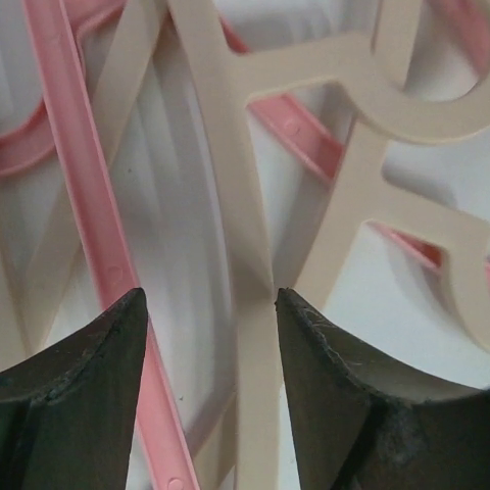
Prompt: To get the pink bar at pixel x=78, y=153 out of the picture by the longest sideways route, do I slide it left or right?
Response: right

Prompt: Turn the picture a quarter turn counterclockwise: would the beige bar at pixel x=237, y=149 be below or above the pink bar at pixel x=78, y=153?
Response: above

